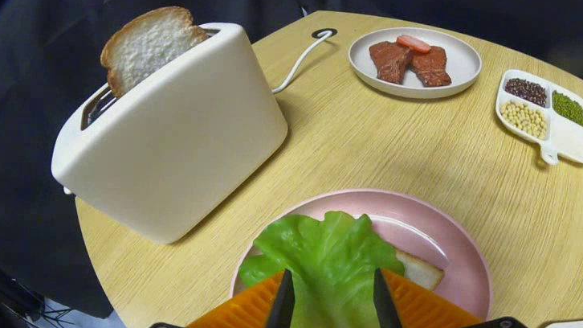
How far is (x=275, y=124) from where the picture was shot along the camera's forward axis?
0.282 meters

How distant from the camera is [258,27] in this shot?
856mm

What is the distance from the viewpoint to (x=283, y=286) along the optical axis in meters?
0.125

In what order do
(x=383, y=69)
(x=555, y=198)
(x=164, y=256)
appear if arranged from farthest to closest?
(x=383, y=69) → (x=164, y=256) → (x=555, y=198)

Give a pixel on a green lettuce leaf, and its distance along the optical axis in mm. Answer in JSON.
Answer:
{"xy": [331, 268], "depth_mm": 169}

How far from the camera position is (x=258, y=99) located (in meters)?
0.243

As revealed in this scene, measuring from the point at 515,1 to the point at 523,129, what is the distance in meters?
0.411

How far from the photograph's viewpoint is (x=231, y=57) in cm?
19.6

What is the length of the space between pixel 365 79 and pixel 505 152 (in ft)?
0.682

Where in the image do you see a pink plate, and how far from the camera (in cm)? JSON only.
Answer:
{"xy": [455, 244], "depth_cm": 16.7}

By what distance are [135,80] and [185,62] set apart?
0.165ft

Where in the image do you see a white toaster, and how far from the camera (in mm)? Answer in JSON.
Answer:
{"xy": [173, 132], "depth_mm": 197}

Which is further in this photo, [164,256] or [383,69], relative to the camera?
[383,69]

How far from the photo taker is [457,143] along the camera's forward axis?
24.8 centimetres

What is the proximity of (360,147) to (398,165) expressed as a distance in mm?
51

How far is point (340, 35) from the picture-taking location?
19.04 inches

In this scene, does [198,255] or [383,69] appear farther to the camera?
[383,69]

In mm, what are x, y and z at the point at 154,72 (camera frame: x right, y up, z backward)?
(-108, 79, -172)

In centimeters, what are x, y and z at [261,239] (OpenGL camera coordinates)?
(-2.5, -6.8, -20.0)

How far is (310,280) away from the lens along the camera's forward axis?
165 millimetres

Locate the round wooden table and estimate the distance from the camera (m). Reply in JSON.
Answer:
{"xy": [535, 204], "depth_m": 0.173}
